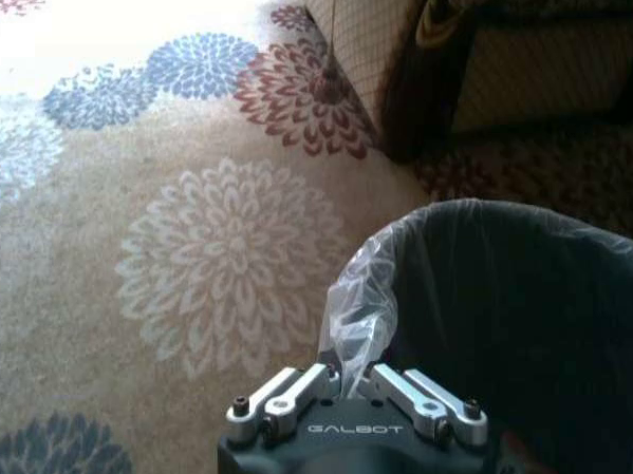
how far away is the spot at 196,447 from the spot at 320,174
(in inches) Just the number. 22.3
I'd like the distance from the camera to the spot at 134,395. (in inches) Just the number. 21.9
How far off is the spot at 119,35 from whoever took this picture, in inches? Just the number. 49.3
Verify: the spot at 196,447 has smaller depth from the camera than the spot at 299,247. Yes.
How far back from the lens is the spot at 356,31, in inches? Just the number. 38.0
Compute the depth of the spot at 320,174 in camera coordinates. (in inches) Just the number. 35.8
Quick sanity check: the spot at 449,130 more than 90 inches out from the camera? No.
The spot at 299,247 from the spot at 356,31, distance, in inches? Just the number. 20.3
